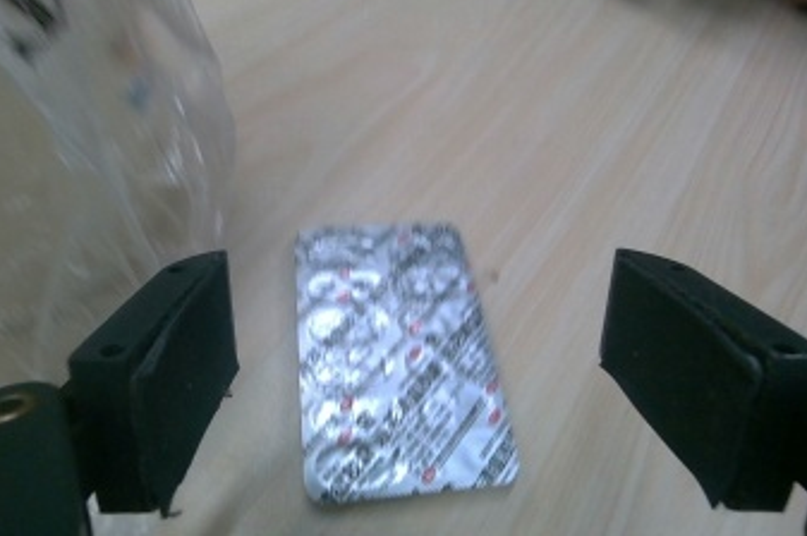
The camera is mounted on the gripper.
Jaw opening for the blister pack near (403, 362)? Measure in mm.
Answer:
Something like 58mm.
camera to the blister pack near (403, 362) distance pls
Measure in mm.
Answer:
Roughly 156mm.
